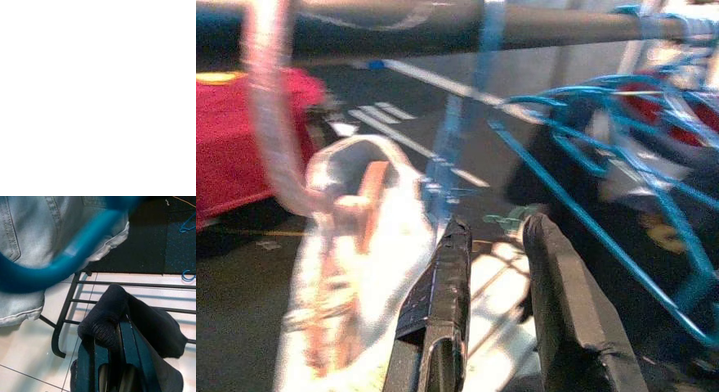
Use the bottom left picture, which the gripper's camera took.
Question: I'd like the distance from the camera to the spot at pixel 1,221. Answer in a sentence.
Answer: The spot at pixel 1,221 sits 18.8 centimeters from the camera.

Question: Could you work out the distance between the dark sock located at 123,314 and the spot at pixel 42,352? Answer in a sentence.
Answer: The straight-line distance between the dark sock located at 123,314 and the spot at pixel 42,352 is 79.9 centimeters.

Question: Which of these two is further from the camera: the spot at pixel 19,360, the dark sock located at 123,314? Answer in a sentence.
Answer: From the camera's viewpoint, the farther of the spot at pixel 19,360 and the dark sock located at 123,314 is the spot at pixel 19,360.

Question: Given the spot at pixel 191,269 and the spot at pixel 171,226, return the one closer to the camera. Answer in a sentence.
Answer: Measured from the camera, the closer of the spot at pixel 191,269 and the spot at pixel 171,226 is the spot at pixel 191,269.

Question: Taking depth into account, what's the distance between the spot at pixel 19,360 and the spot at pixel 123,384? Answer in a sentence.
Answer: The direct distance between the spot at pixel 19,360 and the spot at pixel 123,384 works out to 89.4 centimeters.

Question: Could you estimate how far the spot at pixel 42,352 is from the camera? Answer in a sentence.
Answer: In camera coordinates, the spot at pixel 42,352 has a depth of 78.5 centimeters.

